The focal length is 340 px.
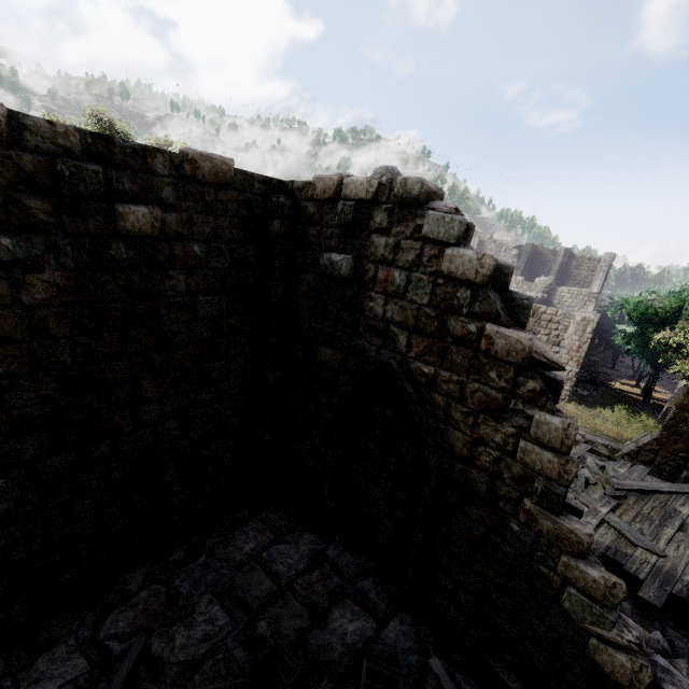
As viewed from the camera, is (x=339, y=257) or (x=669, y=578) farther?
(x=669, y=578)

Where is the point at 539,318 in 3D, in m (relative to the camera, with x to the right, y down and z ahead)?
(13.29, -1.79, 23.44)

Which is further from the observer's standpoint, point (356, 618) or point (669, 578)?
point (669, 578)

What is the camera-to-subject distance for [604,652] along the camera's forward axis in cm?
427

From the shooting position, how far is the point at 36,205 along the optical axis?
12.3 ft

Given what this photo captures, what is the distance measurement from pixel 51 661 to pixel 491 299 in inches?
306

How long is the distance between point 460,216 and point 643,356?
107 ft

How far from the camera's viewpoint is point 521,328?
4746 millimetres

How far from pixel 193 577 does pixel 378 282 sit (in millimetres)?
6092

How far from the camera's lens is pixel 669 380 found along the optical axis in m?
43.0

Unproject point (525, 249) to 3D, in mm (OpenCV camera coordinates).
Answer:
(25341, -13310, 48125)

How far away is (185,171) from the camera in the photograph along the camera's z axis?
4832 millimetres

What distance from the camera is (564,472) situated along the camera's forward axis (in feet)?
14.0

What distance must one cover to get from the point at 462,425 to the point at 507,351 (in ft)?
4.22

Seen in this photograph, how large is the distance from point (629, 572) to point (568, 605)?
4796 mm

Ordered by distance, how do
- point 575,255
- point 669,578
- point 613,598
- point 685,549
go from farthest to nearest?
point 575,255, point 685,549, point 669,578, point 613,598

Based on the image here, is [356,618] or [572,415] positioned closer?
[356,618]

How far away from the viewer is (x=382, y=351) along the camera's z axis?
5598mm

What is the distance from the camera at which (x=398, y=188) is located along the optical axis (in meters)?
4.97

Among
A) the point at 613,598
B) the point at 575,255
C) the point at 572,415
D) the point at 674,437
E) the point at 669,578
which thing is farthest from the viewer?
the point at 575,255

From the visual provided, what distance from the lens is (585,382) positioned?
98.8ft

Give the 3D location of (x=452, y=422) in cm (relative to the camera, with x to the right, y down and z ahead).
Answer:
(159, 115, 508)

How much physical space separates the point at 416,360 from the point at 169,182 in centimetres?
432
